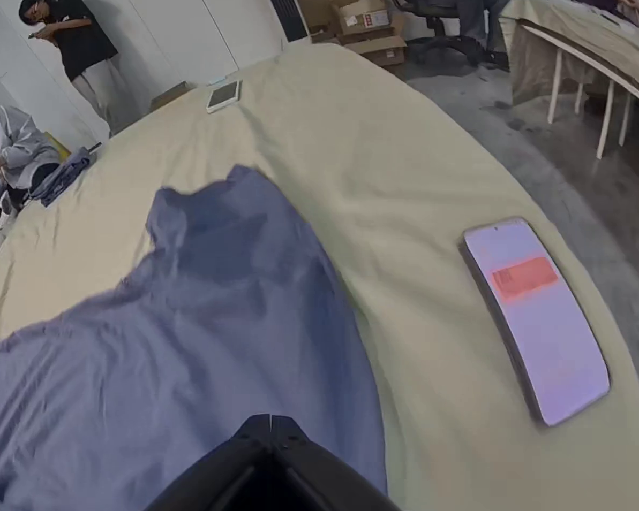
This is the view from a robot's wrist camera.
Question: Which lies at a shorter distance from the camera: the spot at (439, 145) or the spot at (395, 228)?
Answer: the spot at (395, 228)

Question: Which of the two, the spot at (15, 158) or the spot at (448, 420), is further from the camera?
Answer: the spot at (15, 158)

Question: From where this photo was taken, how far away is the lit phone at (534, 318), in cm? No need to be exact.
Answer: approximately 19 cm

